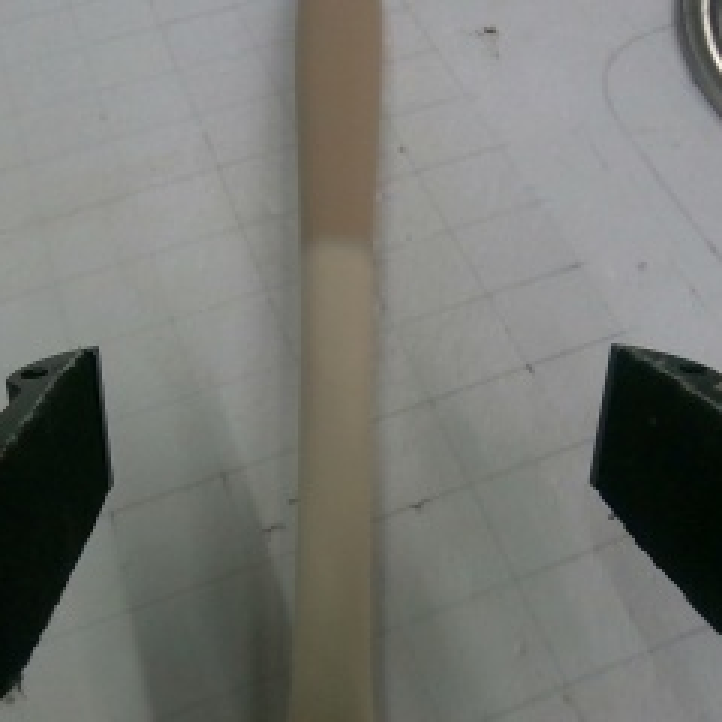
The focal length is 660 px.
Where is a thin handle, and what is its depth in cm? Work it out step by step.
Pixel: (332, 377)
Edges: (302, 360), (377, 361)
Span in pixels = √((377 − 302)² + (361 − 360)²) = 75 px
Actual span ≈ 1.7 cm
Distance = focal length × actual span ÷ span in pixels = 660 × 1.7 ÷ 75 = 15.0 cm
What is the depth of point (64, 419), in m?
0.082
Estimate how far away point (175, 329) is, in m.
0.152
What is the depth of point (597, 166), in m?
0.167
